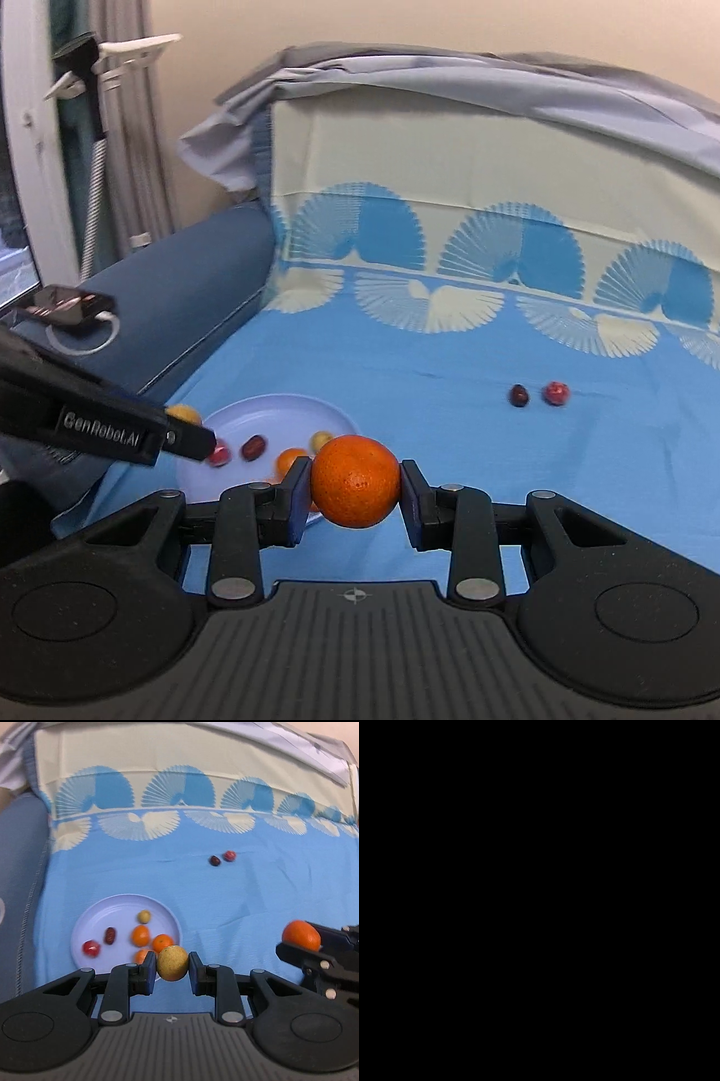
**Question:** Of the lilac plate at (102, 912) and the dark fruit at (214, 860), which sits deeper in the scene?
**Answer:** the dark fruit

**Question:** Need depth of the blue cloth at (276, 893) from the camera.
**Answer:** 489 millimeters

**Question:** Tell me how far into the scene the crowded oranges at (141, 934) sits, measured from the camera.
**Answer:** 351 millimeters

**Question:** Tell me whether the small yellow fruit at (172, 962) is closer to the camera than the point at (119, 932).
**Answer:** yes

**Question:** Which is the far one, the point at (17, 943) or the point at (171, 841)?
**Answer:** the point at (171, 841)

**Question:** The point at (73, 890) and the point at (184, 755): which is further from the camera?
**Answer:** the point at (184, 755)

